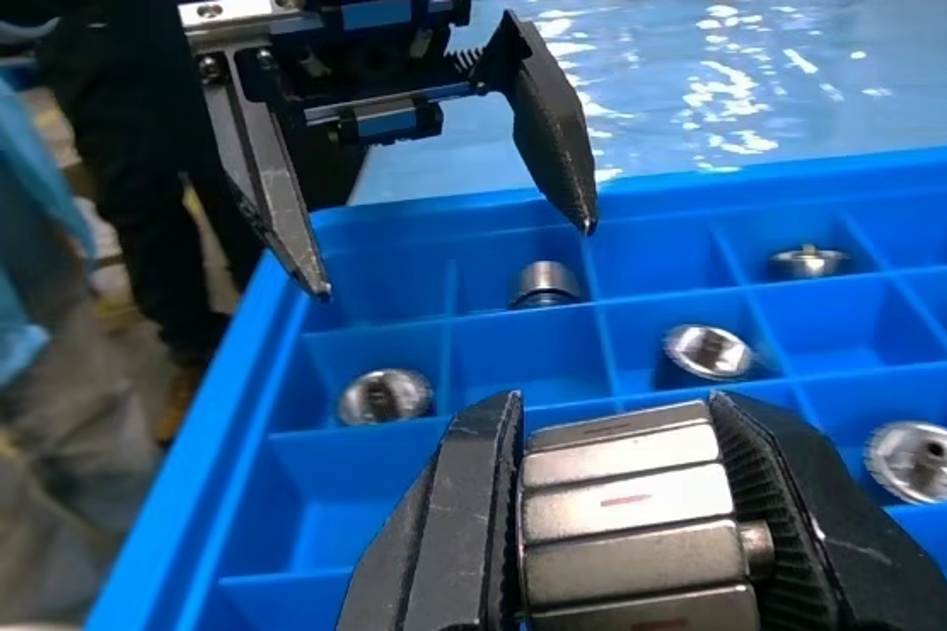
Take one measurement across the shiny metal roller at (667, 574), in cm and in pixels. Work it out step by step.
Real size ≈ 2.7 cm
Opposite edges: (524, 585), (771, 567)
Size in the image = √((771 − 524)² + (585 − 567)²) = 248 px
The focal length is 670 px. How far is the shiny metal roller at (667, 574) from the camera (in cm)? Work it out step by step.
Depth = focal length × real size / size in the image = 670 × 2.7 / 248 = 7.3 cm
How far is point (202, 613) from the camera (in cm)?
15.6
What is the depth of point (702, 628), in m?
0.071
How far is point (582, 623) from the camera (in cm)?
7.3
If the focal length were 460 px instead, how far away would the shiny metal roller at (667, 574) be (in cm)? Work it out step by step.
Depth = focal length × real size / size in the image = 460 × 2.7 / 248 = 5.0 cm
